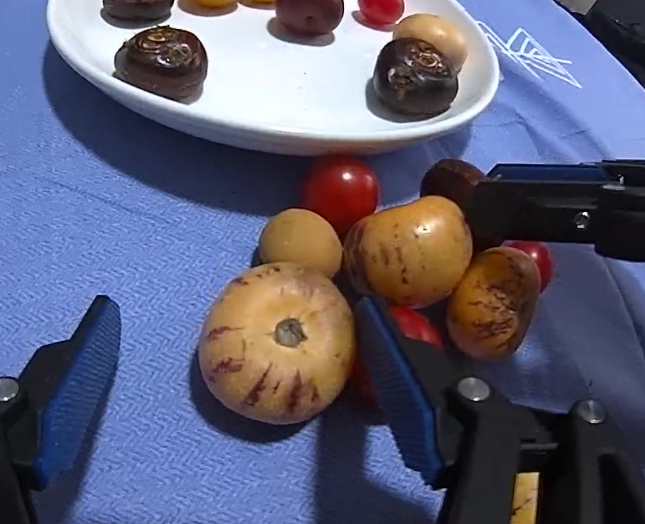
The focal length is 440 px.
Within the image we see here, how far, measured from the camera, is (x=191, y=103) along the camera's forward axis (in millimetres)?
179

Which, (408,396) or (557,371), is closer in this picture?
(408,396)

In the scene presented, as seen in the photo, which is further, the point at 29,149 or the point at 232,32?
the point at 232,32

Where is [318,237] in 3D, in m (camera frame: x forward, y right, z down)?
(0.144, -0.001, -0.008)

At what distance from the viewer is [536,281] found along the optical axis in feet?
0.472

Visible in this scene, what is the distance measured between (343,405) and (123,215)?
0.106m

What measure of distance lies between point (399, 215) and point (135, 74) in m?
0.119

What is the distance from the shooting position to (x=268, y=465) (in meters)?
0.124

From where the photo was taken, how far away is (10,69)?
0.575ft

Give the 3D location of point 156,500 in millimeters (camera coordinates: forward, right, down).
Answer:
(109, -44, 73)

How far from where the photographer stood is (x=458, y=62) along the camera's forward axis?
21.8 centimetres

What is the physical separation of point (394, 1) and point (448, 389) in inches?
9.97

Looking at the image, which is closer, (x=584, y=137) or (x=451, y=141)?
(x=451, y=141)

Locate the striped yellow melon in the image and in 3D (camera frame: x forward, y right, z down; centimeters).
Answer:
(277,350), at (11.0, -1.1, 2.3)

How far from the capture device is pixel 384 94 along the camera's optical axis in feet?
0.648

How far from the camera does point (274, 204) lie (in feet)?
0.569

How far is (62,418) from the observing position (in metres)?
0.071

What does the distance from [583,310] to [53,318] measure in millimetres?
228
